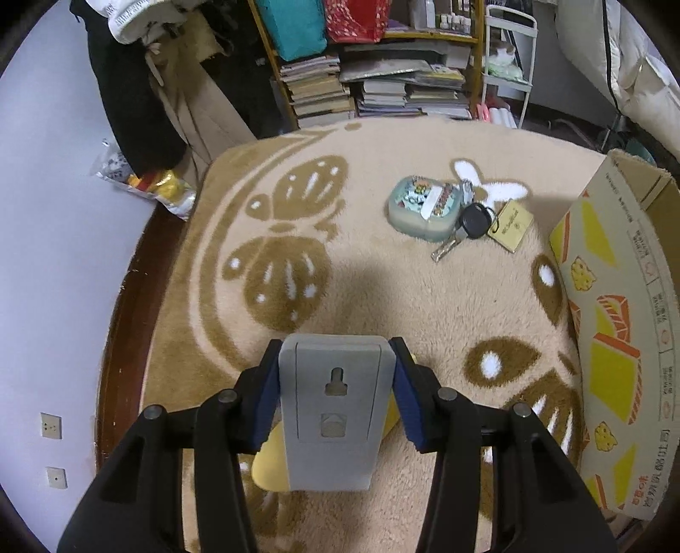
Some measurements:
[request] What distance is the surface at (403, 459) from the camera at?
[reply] around 13.6 centimeters
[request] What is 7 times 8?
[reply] 7 times 8 is 56.
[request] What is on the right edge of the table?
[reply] A cardboard box with yellow and red designs.
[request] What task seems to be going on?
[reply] The gripper seems to be picking up or placing a white plastic device on the table.
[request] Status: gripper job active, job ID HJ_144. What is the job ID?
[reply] HJ_144
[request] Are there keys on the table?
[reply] Yes, there is a key with a tag on the table.
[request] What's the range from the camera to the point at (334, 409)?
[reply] around 10.2 centimeters
